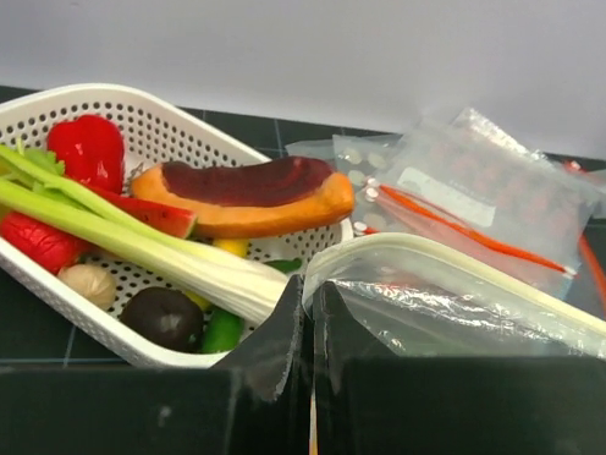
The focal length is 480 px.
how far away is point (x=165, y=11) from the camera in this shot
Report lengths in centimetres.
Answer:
62.5 cm
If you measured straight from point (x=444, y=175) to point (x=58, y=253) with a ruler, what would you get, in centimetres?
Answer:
49.7 cm
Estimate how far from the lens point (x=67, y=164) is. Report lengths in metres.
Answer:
0.464 m
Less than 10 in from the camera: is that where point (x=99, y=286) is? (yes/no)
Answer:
no
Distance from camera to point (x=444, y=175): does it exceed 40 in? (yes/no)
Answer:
no
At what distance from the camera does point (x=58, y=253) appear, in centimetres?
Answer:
39.4 cm
